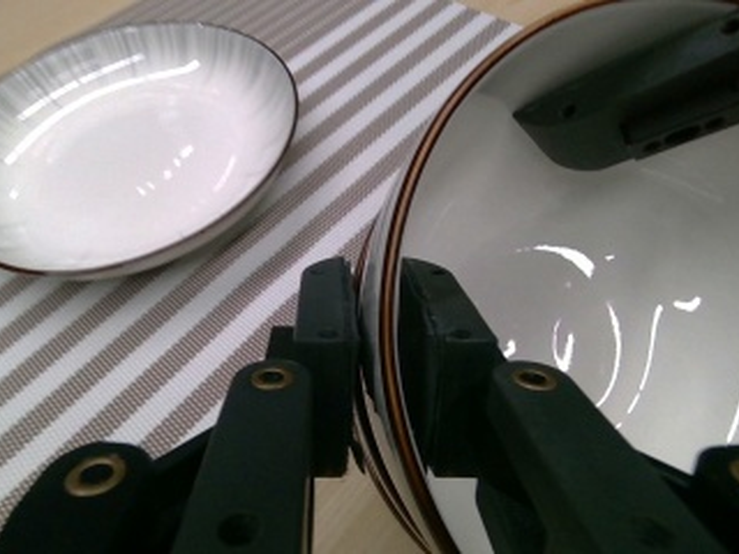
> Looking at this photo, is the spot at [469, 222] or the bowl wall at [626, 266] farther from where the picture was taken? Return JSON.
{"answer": "bowl wall at [626, 266]"}
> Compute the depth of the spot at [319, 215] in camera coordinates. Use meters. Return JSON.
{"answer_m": 0.248}
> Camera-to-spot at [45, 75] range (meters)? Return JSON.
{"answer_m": 0.277}
